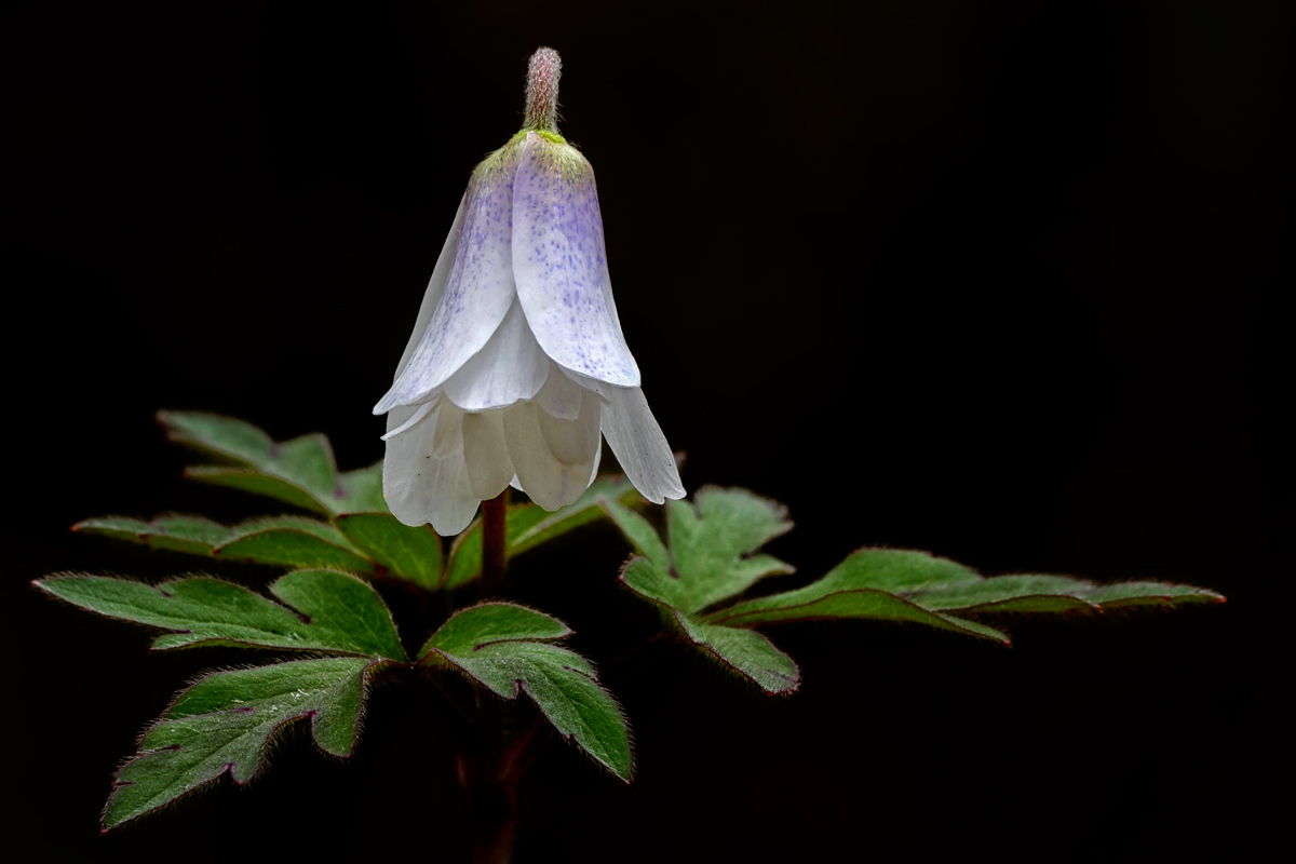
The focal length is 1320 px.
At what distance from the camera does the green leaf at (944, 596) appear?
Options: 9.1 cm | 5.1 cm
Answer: 9.1 cm
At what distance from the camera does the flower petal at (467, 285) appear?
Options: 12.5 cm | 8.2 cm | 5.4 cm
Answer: 8.2 cm
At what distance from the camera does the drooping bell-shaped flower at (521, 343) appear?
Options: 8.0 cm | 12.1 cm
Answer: 8.0 cm
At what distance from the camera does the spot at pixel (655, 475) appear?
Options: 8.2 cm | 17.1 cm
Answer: 8.2 cm
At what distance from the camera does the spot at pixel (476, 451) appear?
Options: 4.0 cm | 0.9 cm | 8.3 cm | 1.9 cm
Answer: 8.3 cm
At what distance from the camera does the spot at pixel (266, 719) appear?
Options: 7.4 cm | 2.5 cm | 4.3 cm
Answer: 7.4 cm
